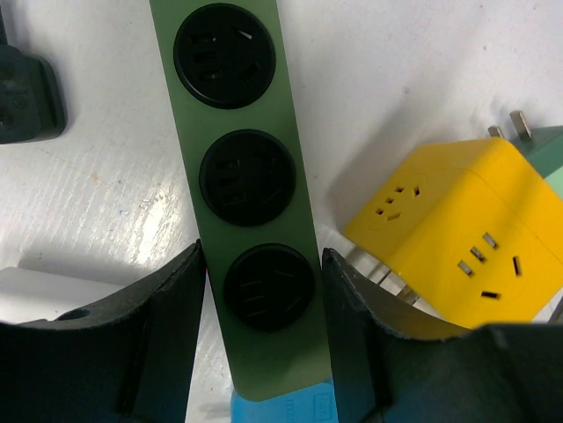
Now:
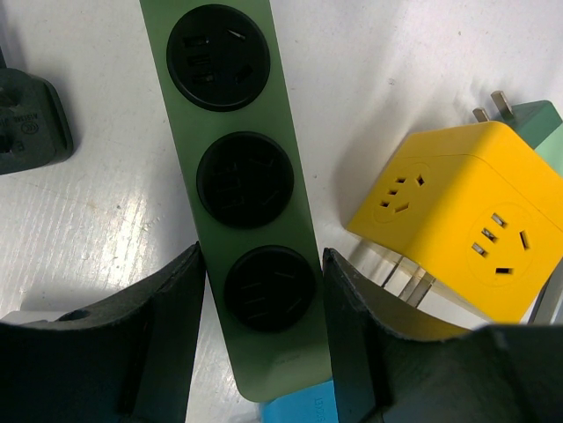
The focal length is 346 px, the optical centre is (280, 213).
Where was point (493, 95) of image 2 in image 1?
[511, 115]
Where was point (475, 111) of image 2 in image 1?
[490, 129]
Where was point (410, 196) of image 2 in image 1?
[404, 205]
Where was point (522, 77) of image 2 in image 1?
[550, 100]
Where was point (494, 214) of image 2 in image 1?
[486, 234]
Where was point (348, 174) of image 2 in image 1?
[350, 178]
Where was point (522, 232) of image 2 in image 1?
[515, 257]
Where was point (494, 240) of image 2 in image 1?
[484, 261]
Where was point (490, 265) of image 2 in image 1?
[476, 287]
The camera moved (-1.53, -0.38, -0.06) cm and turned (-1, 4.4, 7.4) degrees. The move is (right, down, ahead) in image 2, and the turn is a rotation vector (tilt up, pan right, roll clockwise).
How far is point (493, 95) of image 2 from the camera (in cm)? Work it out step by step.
In image 1: (511, 115)
Lens distortion: small
With the camera's turn undone = (511, 115) rotated by (1, -4.4, -7.4) degrees = (462, 87)
Disparity in x = 462 − 493 = -31 px
Pixels from centre = 462 − 280 = 182 px
Depth = (focal length × move right − pixels from centre × move ahead) ÷ disparity = (346 × (-1.53) − 182 × (-0.06)) ÷ (-31) = (-529.38 − (-10.92)) ÷ (-31) = -518.46 ÷ (-31) = 16.7 cm
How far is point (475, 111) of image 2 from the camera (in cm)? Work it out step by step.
In image 1: (490, 129)
Lens distortion: small
With the camera's turn undone = (490, 129) rotated by (1, -4.4, -7.4) degrees = (444, 102)
Disparity in x = 444 − 475 = -31 px
Pixels from centre = 444 − 280 = 164 px
Depth = (focal length × move right − pixels from centre × move ahead) ÷ disparity = (346 × (-1.53) − 164 × (-0.06)) ÷ (-31) = (-529.38 − (-9.84)) ÷ (-31) = -519.54 ÷ (-31) = 16.8 cm
